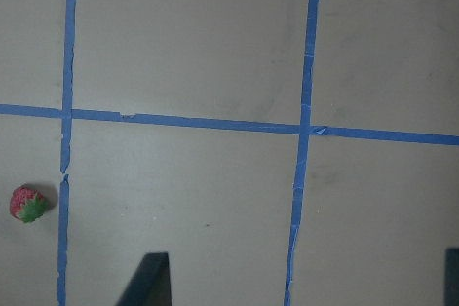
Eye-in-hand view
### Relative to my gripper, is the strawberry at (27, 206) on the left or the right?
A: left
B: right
A

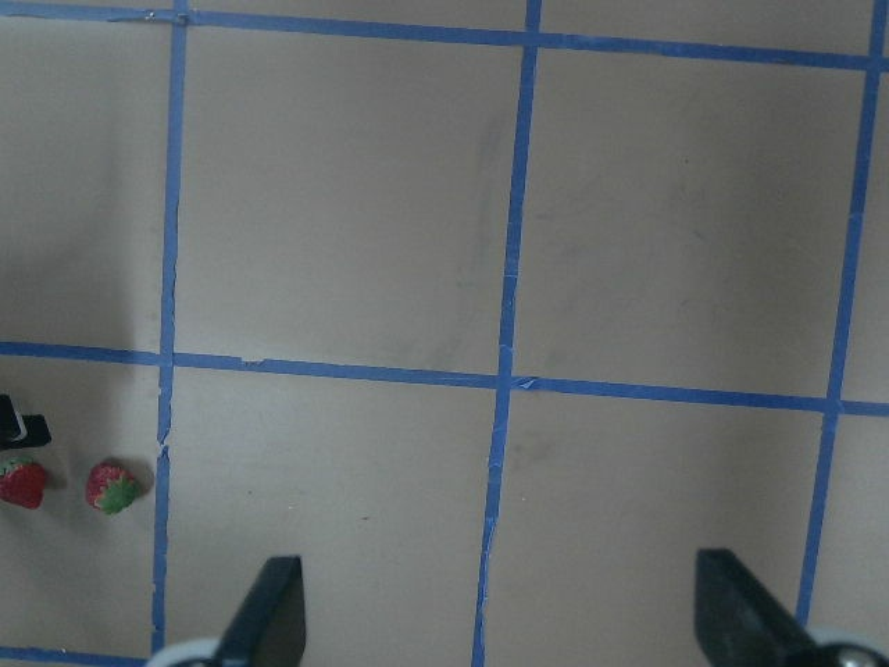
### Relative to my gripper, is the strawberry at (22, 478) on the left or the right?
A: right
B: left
B

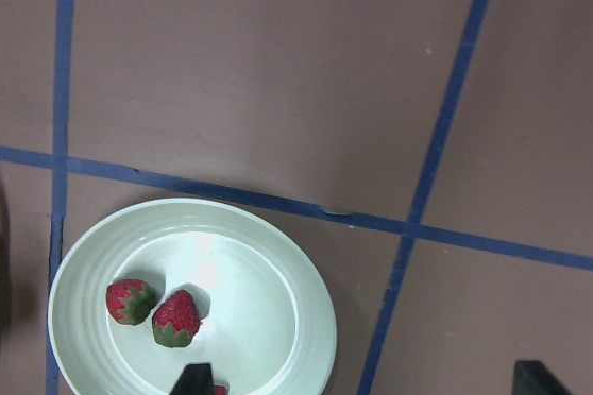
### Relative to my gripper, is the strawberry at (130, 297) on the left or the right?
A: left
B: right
A

